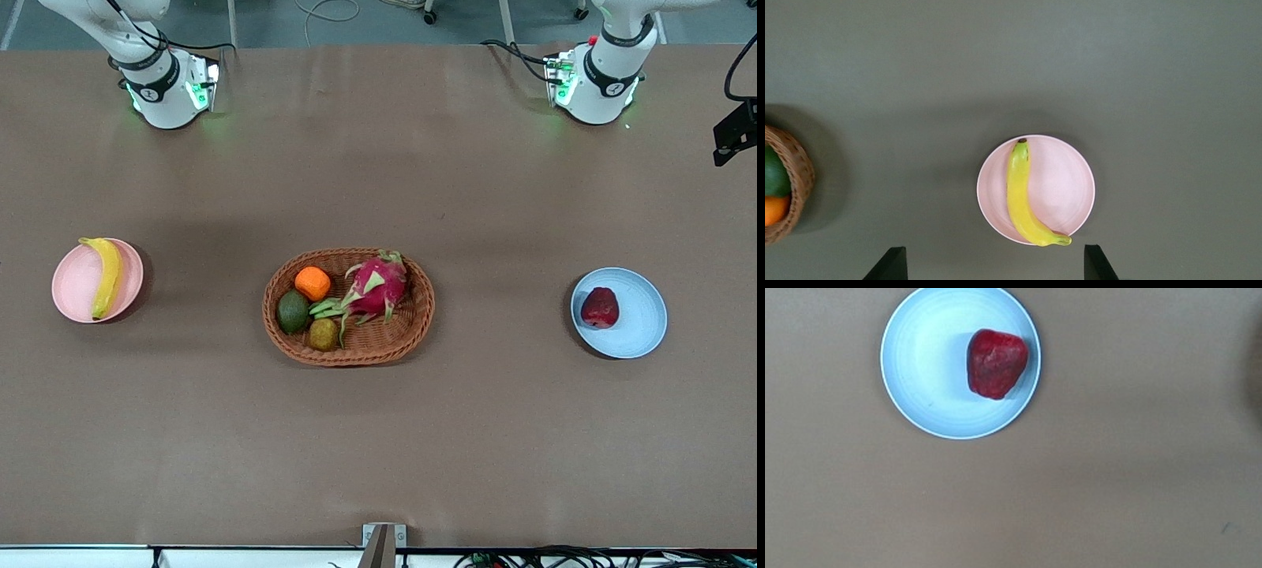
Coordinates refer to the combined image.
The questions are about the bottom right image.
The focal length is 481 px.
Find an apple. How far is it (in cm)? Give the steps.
Location: (996, 364)
Edges: (987, 397), (1003, 332)
Span in pixels = sqrt((1003 - 987)^2 + (397 - 332)^2) = 67 px
True span: about 7.9 cm
Depth = focal length * true span / span in pixels = 481 * 7.9 / 67 = 56.7 cm
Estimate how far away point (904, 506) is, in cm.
66.5
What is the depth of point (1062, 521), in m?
0.66
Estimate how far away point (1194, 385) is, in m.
0.61
